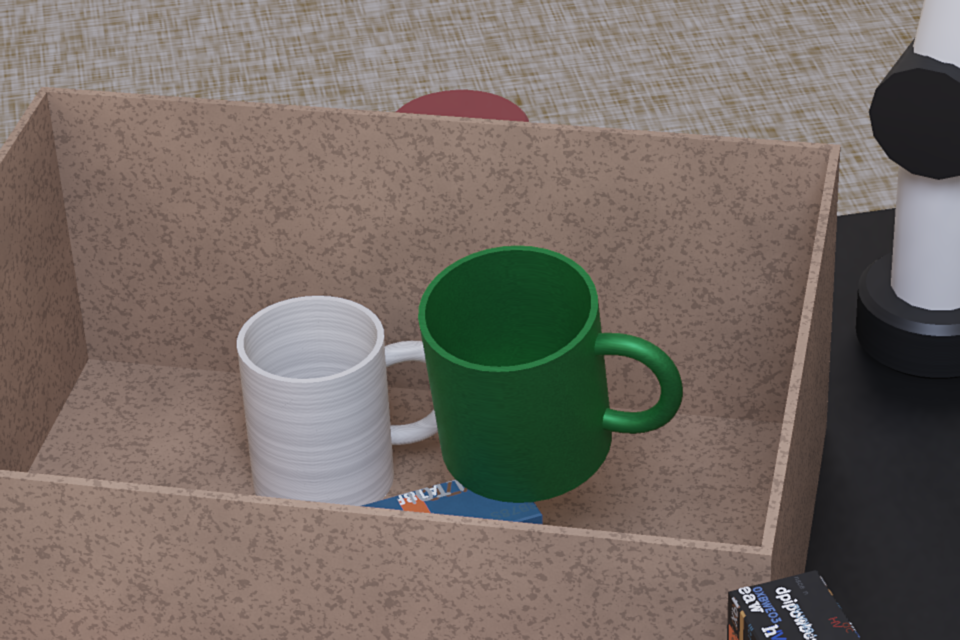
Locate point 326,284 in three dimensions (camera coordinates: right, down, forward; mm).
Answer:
(-79, -18, 1340)

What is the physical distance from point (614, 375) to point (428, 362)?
217 millimetres

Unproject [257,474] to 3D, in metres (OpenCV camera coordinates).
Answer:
(-0.110, 0.076, 1.287)

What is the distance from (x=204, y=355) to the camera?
138.4cm

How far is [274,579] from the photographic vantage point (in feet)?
3.470

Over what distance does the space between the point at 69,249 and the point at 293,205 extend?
0.422ft

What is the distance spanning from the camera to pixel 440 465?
1.316 m

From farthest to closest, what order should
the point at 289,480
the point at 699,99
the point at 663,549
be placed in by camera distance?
the point at 699,99 > the point at 289,480 > the point at 663,549

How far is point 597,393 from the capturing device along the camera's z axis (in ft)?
3.774

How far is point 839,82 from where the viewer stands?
3404mm

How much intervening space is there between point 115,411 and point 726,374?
319 mm

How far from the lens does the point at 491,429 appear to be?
113.7cm

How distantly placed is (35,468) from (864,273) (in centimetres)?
44.7

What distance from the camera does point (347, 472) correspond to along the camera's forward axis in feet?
4.163

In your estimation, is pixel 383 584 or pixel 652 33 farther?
pixel 652 33

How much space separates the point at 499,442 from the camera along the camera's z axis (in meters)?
1.142

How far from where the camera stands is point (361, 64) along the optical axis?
3.489 metres

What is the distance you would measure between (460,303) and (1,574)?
239 millimetres

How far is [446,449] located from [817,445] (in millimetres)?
200

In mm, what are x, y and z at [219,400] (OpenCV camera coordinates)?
(-137, 42, 1367)

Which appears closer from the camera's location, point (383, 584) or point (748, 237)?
point (383, 584)

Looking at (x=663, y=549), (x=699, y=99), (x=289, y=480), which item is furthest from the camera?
(x=699, y=99)
